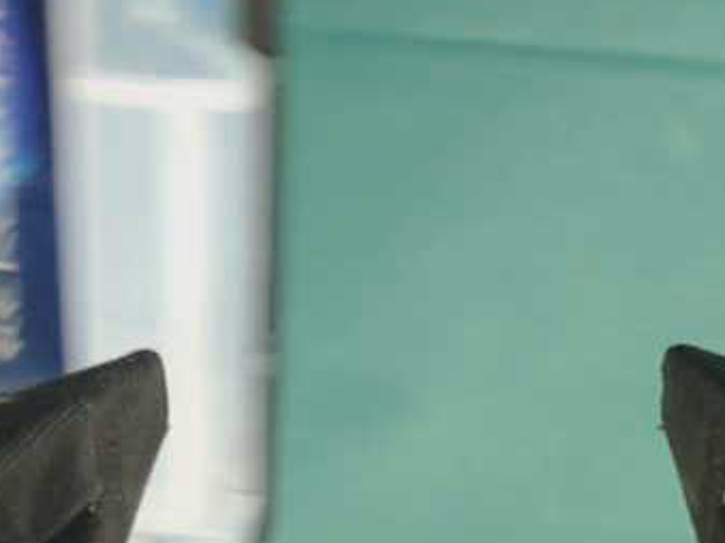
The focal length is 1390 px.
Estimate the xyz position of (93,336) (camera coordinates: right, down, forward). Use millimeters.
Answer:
(-42, 10, 218)

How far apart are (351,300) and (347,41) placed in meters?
0.07

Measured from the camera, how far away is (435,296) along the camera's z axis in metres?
0.39

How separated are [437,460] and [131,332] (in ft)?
0.64

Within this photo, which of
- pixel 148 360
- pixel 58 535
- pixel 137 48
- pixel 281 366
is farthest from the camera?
pixel 281 366

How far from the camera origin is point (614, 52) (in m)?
0.36

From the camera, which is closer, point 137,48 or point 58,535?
point 58,535

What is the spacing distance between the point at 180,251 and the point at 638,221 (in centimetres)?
19.1

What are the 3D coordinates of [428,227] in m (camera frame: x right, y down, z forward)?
(0.018, -0.012, 0.381)

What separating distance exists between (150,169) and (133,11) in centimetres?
2.3

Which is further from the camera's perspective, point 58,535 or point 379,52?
point 379,52

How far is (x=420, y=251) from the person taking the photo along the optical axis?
15.06 inches

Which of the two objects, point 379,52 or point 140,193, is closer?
point 140,193

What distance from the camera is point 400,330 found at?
38.9 cm

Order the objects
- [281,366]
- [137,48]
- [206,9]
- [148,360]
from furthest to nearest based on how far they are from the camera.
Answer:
1. [281,366]
2. [206,9]
3. [137,48]
4. [148,360]

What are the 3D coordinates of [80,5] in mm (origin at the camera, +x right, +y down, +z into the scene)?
(-40, -38, 203)

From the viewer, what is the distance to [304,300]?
0.39 meters

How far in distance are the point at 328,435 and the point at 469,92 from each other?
0.348ft

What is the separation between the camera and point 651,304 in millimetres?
381

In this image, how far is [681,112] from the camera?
14.41 inches

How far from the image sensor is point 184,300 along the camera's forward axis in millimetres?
217

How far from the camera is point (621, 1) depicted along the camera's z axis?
0.36 m

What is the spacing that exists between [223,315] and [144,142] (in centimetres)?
3.3
